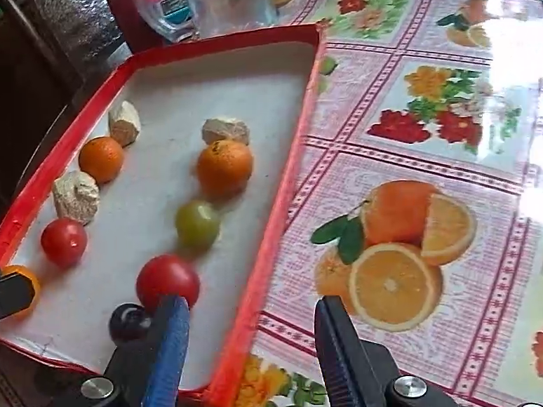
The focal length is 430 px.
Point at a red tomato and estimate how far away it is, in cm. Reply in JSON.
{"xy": [166, 274], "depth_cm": 20.8}
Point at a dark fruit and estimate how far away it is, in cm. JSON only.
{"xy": [131, 321], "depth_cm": 19.9}
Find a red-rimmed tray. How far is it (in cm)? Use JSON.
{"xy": [260, 77], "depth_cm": 35.7}
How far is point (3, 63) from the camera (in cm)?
104.6
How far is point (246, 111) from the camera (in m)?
0.330
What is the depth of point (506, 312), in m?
0.165
